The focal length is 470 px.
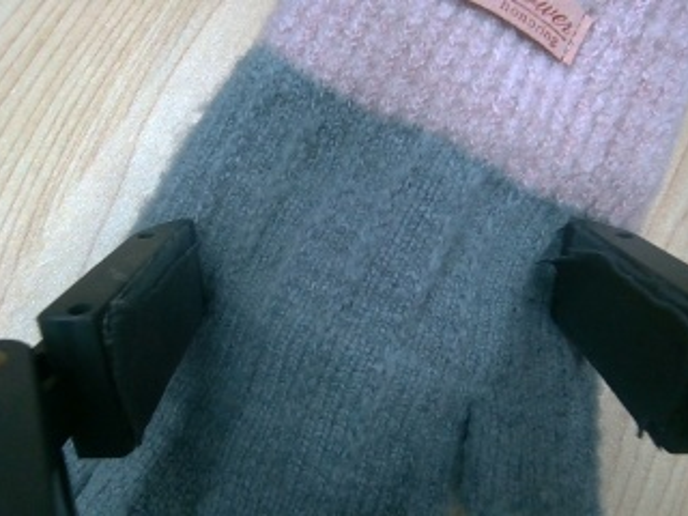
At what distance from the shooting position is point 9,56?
0.12m

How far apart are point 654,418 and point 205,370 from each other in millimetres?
81

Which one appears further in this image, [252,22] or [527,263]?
[252,22]

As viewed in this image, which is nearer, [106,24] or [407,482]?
[407,482]

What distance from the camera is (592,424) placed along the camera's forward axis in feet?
0.32

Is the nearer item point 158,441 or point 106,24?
point 158,441

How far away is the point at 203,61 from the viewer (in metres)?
0.12

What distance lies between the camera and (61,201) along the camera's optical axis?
4.48 inches

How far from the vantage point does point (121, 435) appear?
68 mm

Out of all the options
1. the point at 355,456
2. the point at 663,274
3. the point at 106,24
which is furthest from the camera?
the point at 106,24

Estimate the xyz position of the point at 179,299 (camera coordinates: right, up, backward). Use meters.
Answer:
(-0.030, -0.008, -0.086)

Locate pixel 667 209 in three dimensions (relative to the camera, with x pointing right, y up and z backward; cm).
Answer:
(8.1, 1.2, -11.5)

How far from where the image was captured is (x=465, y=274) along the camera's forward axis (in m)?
0.10

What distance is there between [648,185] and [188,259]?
105mm

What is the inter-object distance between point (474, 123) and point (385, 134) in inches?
0.82

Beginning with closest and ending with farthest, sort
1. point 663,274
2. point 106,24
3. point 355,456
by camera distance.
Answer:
point 663,274
point 355,456
point 106,24

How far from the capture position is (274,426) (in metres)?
0.10

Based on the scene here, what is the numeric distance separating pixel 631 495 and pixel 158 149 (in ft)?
0.45

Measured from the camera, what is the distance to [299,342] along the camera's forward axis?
97mm

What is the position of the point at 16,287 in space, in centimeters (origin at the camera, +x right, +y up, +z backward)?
(-7.7, -0.7, -10.9)

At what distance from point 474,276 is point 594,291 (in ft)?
0.08

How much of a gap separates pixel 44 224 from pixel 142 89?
4.2cm

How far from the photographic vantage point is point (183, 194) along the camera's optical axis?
0.10m
